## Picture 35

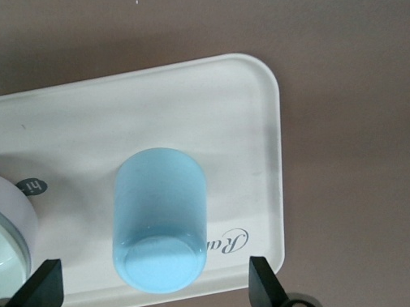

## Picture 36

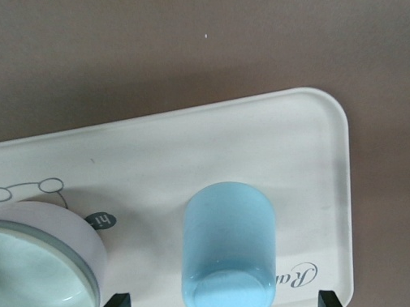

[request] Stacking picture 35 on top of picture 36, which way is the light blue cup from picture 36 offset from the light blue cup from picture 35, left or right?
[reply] Right.
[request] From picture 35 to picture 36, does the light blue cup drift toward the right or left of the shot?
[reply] Right.
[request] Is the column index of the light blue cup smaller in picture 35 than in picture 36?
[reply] Yes.
